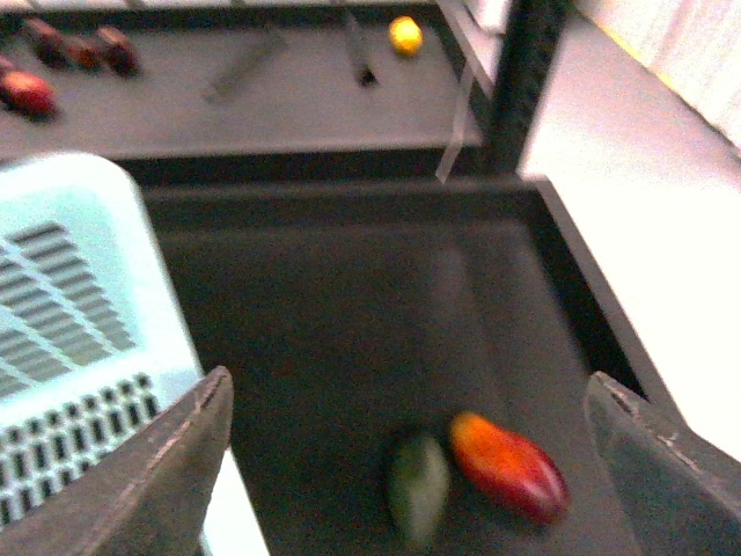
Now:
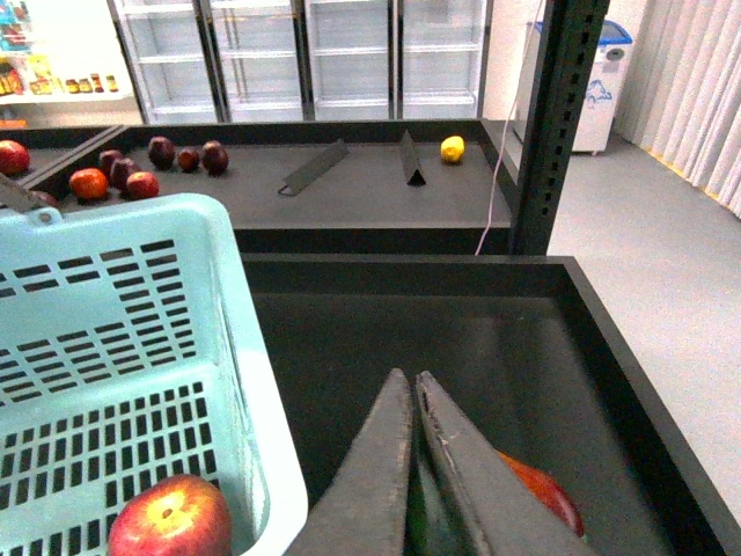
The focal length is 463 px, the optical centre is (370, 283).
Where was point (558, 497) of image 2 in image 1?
[544, 465]
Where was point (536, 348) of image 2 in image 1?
[509, 284]
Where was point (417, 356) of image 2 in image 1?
[383, 302]
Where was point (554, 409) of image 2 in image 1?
[530, 355]
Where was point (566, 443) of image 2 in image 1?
[544, 392]
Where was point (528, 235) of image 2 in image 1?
[501, 154]
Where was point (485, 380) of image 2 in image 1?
[458, 326]
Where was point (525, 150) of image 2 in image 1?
[498, 51]
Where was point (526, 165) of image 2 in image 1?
[501, 72]
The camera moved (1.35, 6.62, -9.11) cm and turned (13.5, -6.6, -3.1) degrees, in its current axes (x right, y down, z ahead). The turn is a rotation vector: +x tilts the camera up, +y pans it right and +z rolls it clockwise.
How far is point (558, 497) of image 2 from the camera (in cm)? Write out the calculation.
Same point in image 1: (544, 465)
Lens distortion: small
Without the rotation = (544, 465) rotated by (-13.5, 6.6, 3.1) degrees = (623, 636)
Parallax in y = 636 - 497 = 139 px
Pixels from centre = 636 - 283 = 353 px
Depth = (focal length × move down - pixels from centre × move ahead) / parallax = (463 × 6.62 - 353 × (-9.11)) / 139 = (3065.06 - (-3215.83)) / 139 = 6280.89 / 139 = 45.2 cm
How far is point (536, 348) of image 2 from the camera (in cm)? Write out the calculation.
Same point in image 1: (509, 284)
Lens distortion: small
Without the rotation = (509, 284) rotated by (-13.5, 6.6, 3.1) degrees = (572, 408)
Parallax in y = 408 - 348 = 60 px
Pixels from centre = 408 - 283 = 125 px
Depth = (focal length × move down - pixels from centre × move ahead) / parallax = (463 × 6.62 - 125 × (-9.11)) / 60 = (3065.06 - (-1138.75)) / 60 = 4203.81 / 60 = 70.1 cm
